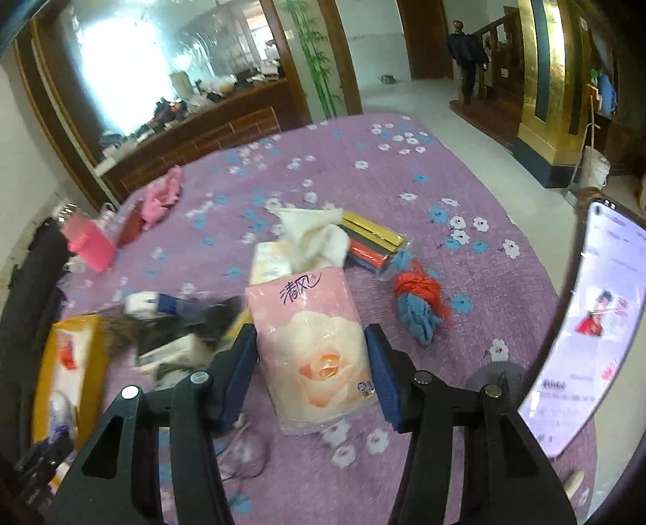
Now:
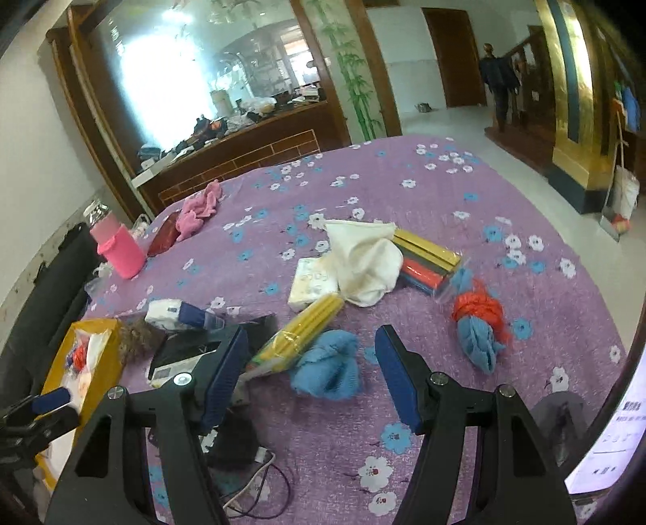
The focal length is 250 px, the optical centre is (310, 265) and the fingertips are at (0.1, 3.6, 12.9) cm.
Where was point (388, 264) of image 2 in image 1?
[334, 247]
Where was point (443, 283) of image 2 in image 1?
[387, 262]
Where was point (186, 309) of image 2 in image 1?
[161, 299]
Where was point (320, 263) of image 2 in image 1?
[276, 247]
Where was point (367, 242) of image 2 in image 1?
[315, 229]
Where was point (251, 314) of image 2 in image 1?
[218, 297]
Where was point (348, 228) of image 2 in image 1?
[298, 216]
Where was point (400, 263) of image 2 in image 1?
[347, 246]
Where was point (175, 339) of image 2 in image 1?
[153, 328]
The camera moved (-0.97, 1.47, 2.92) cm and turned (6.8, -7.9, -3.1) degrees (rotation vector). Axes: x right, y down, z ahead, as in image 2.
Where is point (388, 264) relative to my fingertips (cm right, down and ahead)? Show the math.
Match in image 1: (334, 247)
Lens distortion: too large to triangulate
Depth ≈ 21.1 cm
Right of the camera ≈ 6.9 cm
Down from the camera ≈ -0.1 cm
Offset = (right, down, depth) - fingertips = (6.9, -0.1, 21.1) - (0.1, 3.6, 12.9) = (6.8, -3.7, 8.2) cm
Between the fingers? no
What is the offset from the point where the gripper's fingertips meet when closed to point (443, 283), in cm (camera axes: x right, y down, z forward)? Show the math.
Match in image 1: (387, 262)
Lens distortion: too large to triangulate
Depth ≈ 19.7 cm
Right of the camera ≈ 11.8 cm
Down from the camera ≈ 1.6 cm
Offset = (right, down, depth) - fingertips = (11.8, 1.6, 19.7) - (0.1, 3.6, 12.9) = (11.7, -2.0, 6.8) cm
Between the fingers? no
